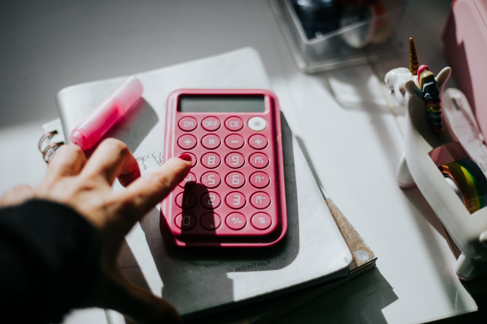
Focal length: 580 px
**Would the pink highlighter located at x=107, y=113 make it through a 3.3 centimeters-wide passage? (Y/N)**
Y.

**What depth does the camera see the pink highlighter located at x=107, y=113 at? Use centimeters.**
47.1

**Estimate the physical length of the calculator display screen located at x=221, y=104 from the picture. Use centimeters.**
6.9

**How far does the unicorn gold horn located at x=413, y=57 extend at its longest? Use centimeters.**
2.8

**Could you tell me the width of the pink calculator located at x=226, y=169? Use centimeters.**
9.0

